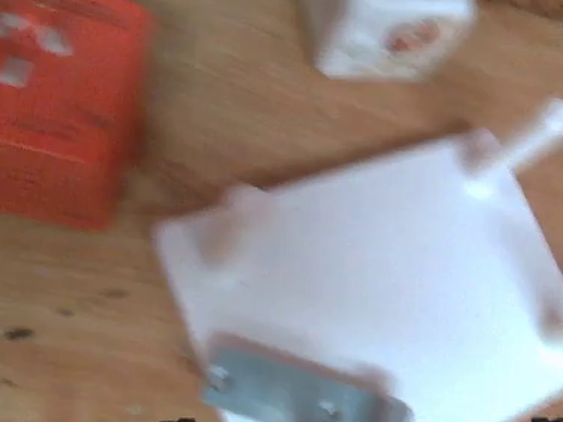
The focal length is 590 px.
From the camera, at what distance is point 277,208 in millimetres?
229

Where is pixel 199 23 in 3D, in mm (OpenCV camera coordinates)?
(-35, -82, 268)

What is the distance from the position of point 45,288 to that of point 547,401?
0.210 m

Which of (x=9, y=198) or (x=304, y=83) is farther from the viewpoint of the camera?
(x=304, y=83)

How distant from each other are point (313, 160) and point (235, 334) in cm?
8.7

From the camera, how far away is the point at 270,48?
0.272 metres

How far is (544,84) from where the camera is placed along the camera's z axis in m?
0.304

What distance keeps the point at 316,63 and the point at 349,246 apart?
88 millimetres

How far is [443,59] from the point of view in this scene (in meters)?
0.293

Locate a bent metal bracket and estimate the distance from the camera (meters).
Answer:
(306,403), 0.199 meters

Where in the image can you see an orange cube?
[11,86]

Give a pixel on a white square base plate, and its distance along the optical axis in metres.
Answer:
[385,273], 0.231 metres

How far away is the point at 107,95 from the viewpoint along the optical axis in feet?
0.595

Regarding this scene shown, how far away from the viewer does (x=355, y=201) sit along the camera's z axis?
0.781 feet

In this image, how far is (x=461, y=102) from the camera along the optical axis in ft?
0.941

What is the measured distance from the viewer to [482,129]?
0.932ft

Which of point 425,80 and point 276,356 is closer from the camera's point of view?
point 276,356

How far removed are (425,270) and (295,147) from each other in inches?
3.04

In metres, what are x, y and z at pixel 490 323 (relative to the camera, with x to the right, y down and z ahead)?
(0.087, 0.047, 0.233)

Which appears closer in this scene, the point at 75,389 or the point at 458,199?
the point at 75,389
